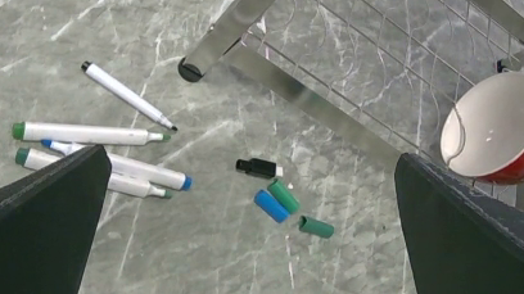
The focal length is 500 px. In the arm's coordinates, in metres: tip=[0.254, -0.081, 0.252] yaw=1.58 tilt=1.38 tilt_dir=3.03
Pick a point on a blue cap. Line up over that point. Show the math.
Blue cap: at (265, 200)
Going straight down, the gripper lands at: (79, 266)
Gap right in the picture ≈ 0.137 m
Gap up in the picture ≈ 0.064 m
Picture right, in the arm's axes = (cos(yaw), sin(yaw)) = (cos(1.58), sin(1.58)) = (-0.009, 1.000)
Picture up, in the arm's axes = (-sin(yaw), cos(yaw)) = (-1.000, -0.009)
Move = gap right · picture right + gap up · picture up = 0.137 · (-0.009, 1.000) + 0.064 · (-1.000, -0.009) = (-0.065, 0.136) m
New position = tip + move = (0.254, -0.081) + (-0.065, 0.136) = (0.189, 0.055) m
Distance to move = √((-0.065)² + 0.136²) = 0.151 m
Already lined up (within 0.02 m)? 0.151 ≥ 0.02, so no
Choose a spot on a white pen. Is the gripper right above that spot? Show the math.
White pen: at (127, 95)
Going straight down, the gripper lands at: (79, 266)
Gap right in the picture ≈ 0.012 m
Gap up in the picture ≈ 0.128 m
Picture right, in the arm's axes = (cos(yaw), sin(yaw)) = (cos(1.58), sin(1.58)) = (-0.009, 1.000)
Picture up, in the arm's axes = (-sin(yaw), cos(yaw)) = (-1.000, -0.009)
Move = gap right · picture right + gap up · picture up = 0.012 · (-0.009, 1.000) + 0.128 · (-1.000, -0.009) = (-0.128, 0.011) m
New position = tip + move = (0.254, -0.081) + (-0.128, 0.011) = (0.126, -0.070) m
Distance to move = √((-0.128)² + 0.011²) = 0.128 m
Lined up (within 0.02 m)? 0.128 ≥ 0.02, so no
